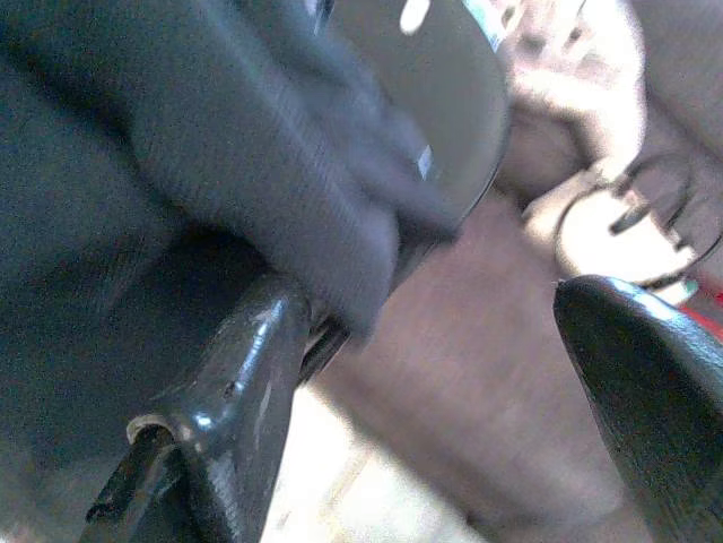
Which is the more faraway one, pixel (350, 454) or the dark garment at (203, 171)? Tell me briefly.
Pixel (350, 454) sits farther back.
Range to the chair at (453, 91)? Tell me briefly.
It's about 43.0 centimeters away.
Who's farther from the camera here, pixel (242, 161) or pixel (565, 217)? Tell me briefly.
pixel (565, 217)
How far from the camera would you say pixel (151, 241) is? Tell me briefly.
About 8.9 centimeters.
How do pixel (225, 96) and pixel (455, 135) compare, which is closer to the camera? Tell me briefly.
Pixel (225, 96), I think.
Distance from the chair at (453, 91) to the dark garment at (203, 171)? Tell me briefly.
About 39.8 centimeters apart.
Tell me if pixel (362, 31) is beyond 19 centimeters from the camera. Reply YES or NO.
YES
